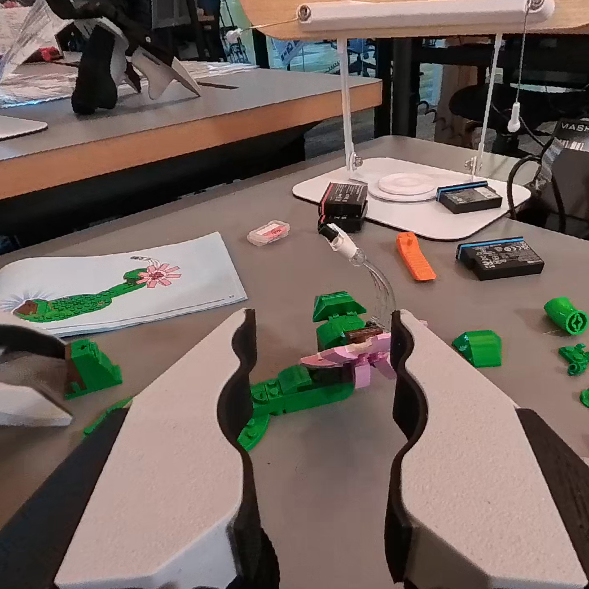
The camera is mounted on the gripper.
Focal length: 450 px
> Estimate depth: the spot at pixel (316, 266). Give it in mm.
Its depth is about 389 mm.
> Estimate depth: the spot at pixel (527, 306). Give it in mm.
Its depth is about 311 mm.
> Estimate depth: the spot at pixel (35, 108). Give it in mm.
Its depth is about 698 mm.
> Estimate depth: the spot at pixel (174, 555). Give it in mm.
Its depth is about 62 mm.
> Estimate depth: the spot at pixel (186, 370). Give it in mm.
Its depth is about 106 mm.
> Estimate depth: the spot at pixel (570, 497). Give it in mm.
Its depth is about 67 mm.
